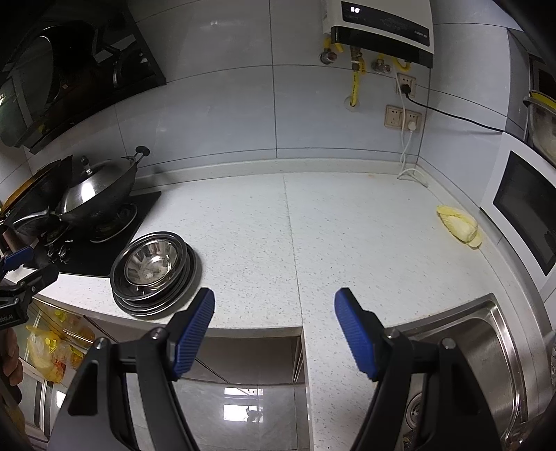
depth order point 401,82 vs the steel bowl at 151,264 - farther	point 401,82
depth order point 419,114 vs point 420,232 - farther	point 419,114
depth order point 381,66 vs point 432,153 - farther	point 432,153
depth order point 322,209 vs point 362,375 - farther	point 322,209
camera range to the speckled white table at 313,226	50 centimetres
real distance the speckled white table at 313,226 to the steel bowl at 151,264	38 centimetres
